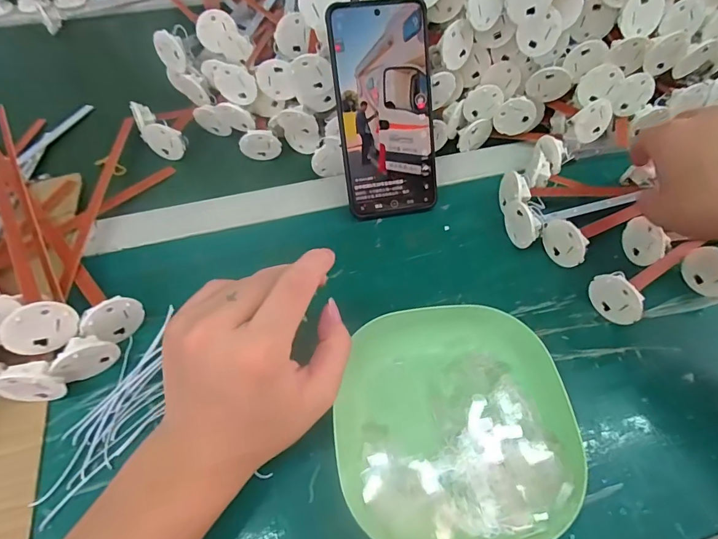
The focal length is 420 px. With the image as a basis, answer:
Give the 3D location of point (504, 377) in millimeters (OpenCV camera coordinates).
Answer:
(100, 74, 289)

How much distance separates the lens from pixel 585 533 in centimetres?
24.6

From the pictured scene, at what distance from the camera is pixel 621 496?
256 mm

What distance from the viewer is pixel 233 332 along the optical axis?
0.204 m

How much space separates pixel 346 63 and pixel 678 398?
0.340 metres

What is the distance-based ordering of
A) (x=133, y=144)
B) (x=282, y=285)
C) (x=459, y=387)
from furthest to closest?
(x=133, y=144) > (x=459, y=387) > (x=282, y=285)

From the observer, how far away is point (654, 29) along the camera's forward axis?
0.349 metres

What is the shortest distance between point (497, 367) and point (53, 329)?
29.1cm

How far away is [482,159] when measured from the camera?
41.6 centimetres

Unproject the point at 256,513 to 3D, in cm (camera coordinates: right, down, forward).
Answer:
(-6.0, 14.2, 25.2)

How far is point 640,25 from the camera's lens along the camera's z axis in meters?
0.343

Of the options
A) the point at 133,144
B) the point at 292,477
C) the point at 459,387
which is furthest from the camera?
the point at 133,144

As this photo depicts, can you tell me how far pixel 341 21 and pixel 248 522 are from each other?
340 mm

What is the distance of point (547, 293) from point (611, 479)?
13.1cm

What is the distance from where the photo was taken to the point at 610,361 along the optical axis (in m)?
0.301

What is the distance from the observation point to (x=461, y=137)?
410 millimetres

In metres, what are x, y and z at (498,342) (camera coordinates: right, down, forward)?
(0.097, 0.051, 0.293)

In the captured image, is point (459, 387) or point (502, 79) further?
point (502, 79)

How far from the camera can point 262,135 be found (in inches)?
15.71

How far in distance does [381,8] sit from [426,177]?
0.436 feet

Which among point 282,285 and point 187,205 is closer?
point 282,285

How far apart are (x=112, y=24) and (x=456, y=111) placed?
0.582 meters

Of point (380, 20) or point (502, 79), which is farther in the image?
point (502, 79)
